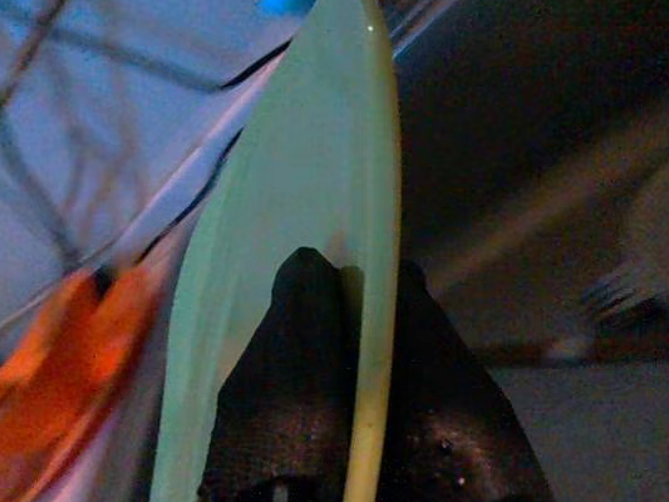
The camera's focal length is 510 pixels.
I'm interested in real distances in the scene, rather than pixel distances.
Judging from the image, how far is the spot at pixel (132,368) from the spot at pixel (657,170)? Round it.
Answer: about 15 in
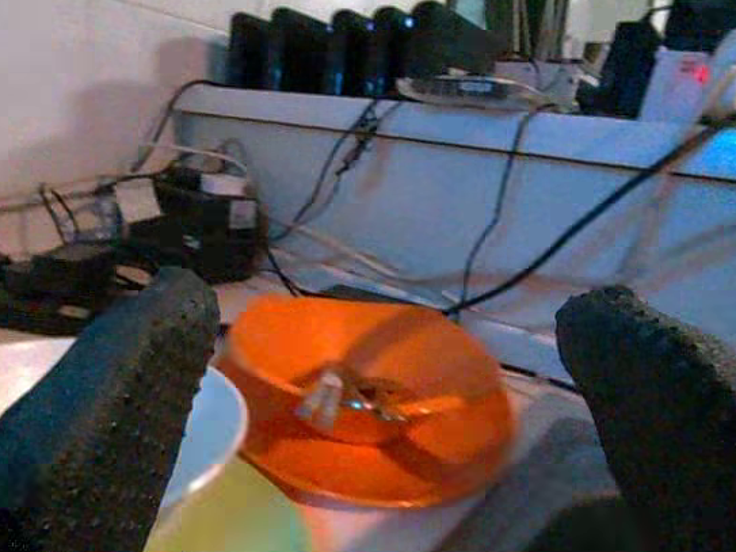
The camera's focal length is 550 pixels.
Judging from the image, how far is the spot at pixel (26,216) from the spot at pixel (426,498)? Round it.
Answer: about 24 in
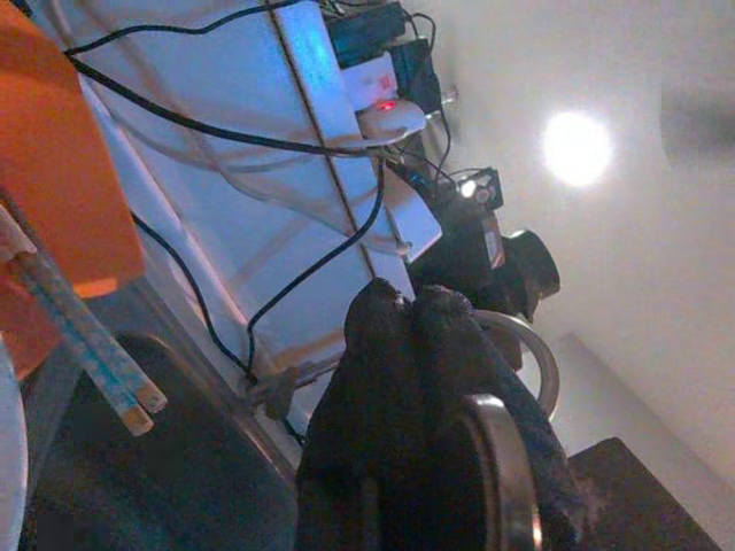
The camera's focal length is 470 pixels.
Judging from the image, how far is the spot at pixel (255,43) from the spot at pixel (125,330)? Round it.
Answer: about 10 in
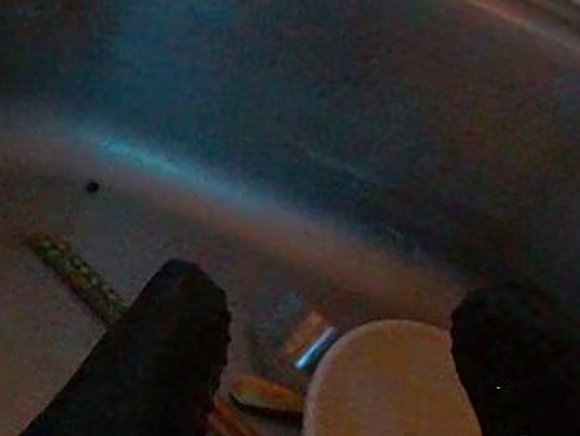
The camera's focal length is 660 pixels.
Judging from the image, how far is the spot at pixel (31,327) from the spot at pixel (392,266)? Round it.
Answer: about 7 in
